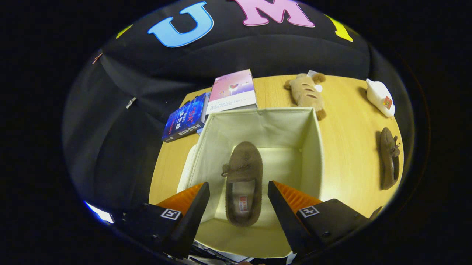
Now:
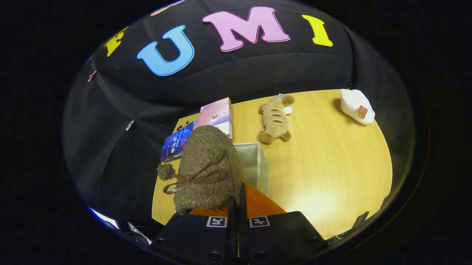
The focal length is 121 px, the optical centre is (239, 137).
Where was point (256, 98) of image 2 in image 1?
[278, 74]
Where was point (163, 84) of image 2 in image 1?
[172, 56]
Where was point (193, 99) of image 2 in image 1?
[206, 72]
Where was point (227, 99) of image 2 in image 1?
[248, 70]
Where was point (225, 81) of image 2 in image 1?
[245, 53]
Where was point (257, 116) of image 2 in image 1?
[283, 92]
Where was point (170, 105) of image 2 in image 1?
[178, 80]
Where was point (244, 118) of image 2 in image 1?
[267, 93]
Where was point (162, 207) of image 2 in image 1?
[160, 197]
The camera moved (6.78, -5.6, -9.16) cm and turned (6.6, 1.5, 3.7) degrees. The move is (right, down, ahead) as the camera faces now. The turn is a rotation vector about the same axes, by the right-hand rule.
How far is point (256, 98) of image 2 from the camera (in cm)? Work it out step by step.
In image 1: (278, 74)
Lens distortion: too large to triangulate
Depth by eye ~ 68.1 cm
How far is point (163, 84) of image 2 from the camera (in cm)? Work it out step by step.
In image 1: (172, 56)
Lens distortion: too large to triangulate
Depth by eye ~ 56.7 cm
